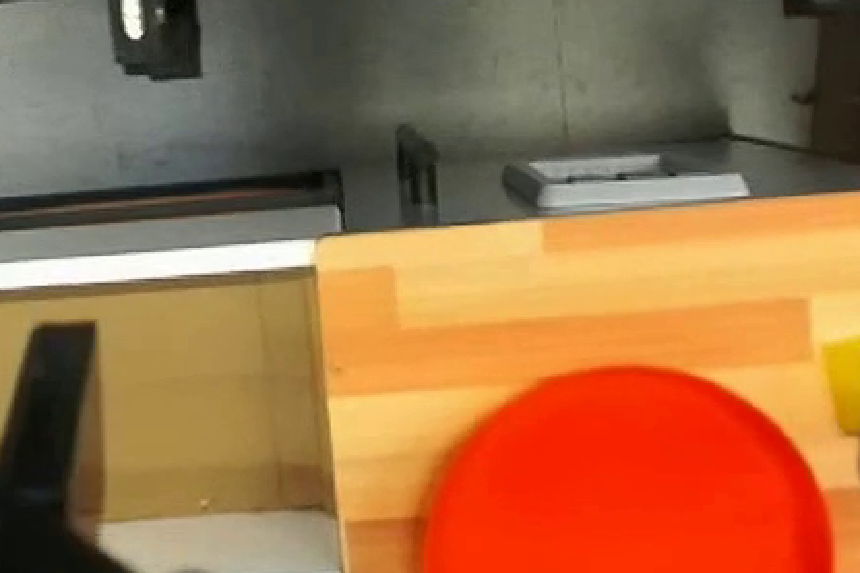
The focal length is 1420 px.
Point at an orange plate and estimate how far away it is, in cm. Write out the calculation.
Position in the image: (624, 537)
Edges: (427, 523), (828, 523)
Span in pixels = 828 − 427 = 401 px
True span ≈ 18.3 cm
Distance from the camera = focal length × true span ÷ span in pixels = 1420 × 18.3 ÷ 401 = 64.8 cm
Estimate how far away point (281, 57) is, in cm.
128.7
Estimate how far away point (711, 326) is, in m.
0.656
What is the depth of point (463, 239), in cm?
66.2
